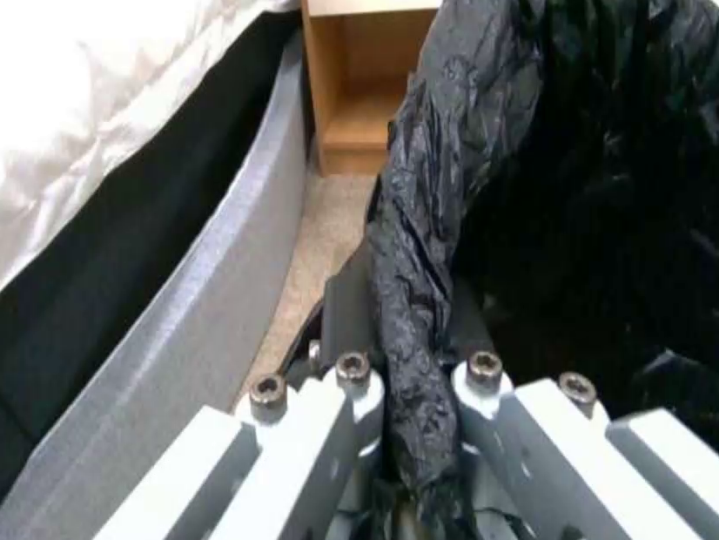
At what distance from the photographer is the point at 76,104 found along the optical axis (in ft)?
1.129

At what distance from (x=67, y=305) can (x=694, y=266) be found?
0.486m

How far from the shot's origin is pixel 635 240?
0.205m

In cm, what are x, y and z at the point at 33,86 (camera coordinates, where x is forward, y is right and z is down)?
(30.1, -23.8, -10.0)

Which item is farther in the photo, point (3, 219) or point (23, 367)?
point (23, 367)

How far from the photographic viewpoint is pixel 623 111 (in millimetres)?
172

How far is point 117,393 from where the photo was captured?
431mm

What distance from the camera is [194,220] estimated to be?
23.13 inches

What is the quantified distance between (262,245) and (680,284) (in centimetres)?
56.2

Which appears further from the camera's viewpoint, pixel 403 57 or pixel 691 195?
pixel 403 57

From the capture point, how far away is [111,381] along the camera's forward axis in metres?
0.437

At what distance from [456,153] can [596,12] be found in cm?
7.5

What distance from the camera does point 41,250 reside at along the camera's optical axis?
0.348 metres

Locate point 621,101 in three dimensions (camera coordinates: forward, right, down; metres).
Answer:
(0.169, 0.104, -0.051)

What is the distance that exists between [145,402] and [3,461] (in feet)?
0.408

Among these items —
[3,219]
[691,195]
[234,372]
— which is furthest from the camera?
[234,372]

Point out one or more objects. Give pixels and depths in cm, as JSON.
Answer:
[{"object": "crinkled black bag", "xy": [597, 172], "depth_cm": 19.0}]

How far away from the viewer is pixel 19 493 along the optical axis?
0.364 m
